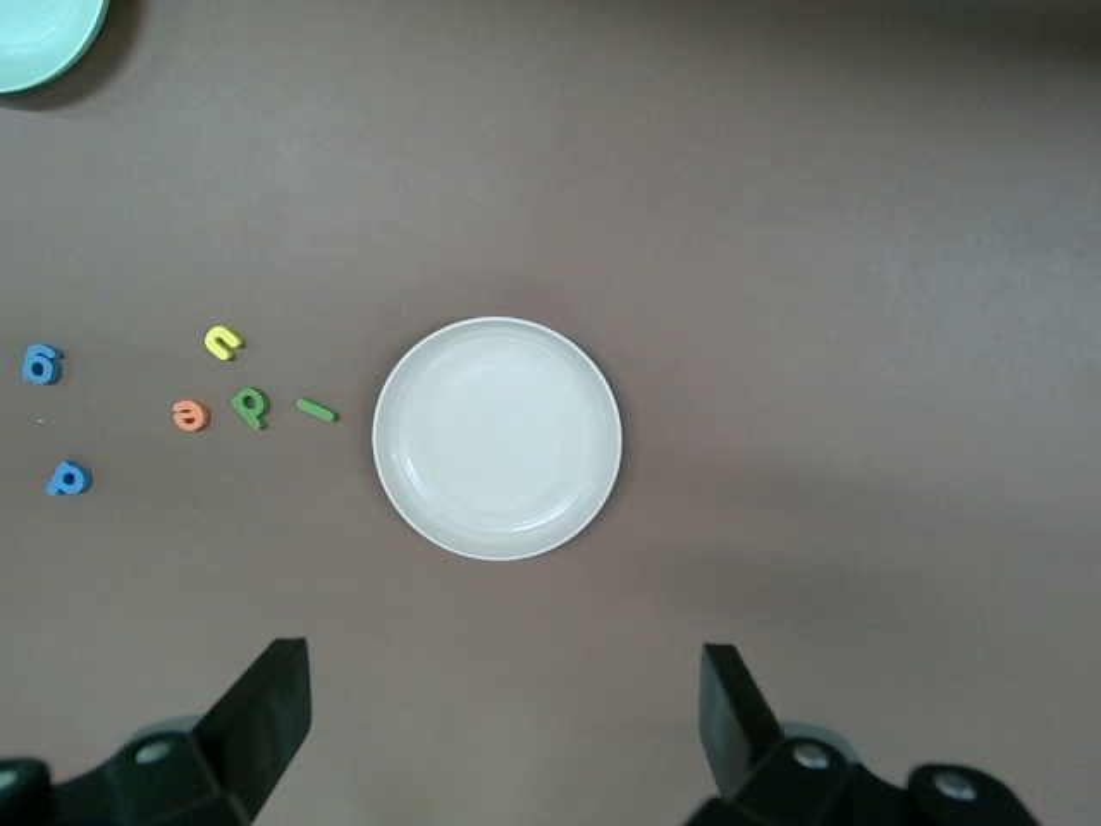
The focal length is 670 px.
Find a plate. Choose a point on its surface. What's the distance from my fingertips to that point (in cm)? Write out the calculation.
Where the fingertips would meet: at (511, 658), depth ~ 16.4 cm
Plate: at (499, 434), depth ~ 55.1 cm
Ahead = object depth - fingertip depth = 55.1 - 16.4 = 38.7 cm
Right of the fingertips ~ -3.5 cm
Down from the fingertips ~ -4.5 cm
Straight-line distance = sqrt(ahead**2 + right**2 + down**2) = sqrt(38.7**2 + (-3.5)**2 + (-4.5)**2) = 39.1 cm
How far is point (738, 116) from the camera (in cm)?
51.1
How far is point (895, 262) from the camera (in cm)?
52.5
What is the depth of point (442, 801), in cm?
61.0
